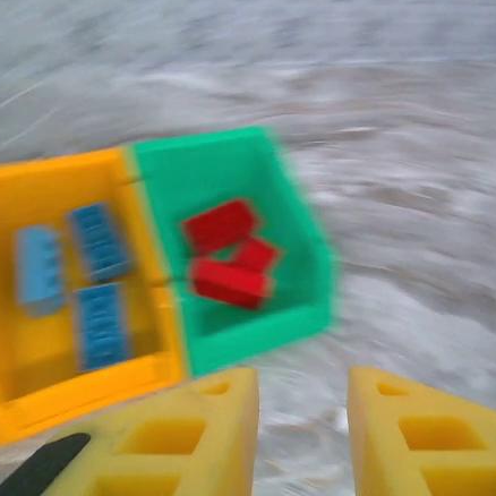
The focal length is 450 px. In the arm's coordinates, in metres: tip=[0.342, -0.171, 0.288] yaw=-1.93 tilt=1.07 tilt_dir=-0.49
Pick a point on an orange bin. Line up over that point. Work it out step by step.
Orange bin: at (63, 392)
Spot straight below the gripper: (214, 488)
Gap right in the image ≈ -0.104 m
Gap up in the image ≈ 0.047 m
Image right, in the arm's axes = (cos(yaw), sin(yaw)) = (cos(-1.93), sin(-1.93)) = (-0.352, -0.936)
Image up, in the arm's axes = (-sin(yaw), cos(yaw)) = (0.936, -0.352)
Move = gap right × image right + gap up × image up = -0.104 × (-0.352, -0.936) + 0.047 × (0.936, -0.352) = (0.081, 0.081) m
Goal = tip + move = (0.342, -0.171) + (0.081, 0.081) = (0.423, -0.090) m
Length of the move = √(0.081² + 0.081²) = 0.115 m
Lined up to begin with (within 0.02 m)? 0.115 ≥ 0.02, so no
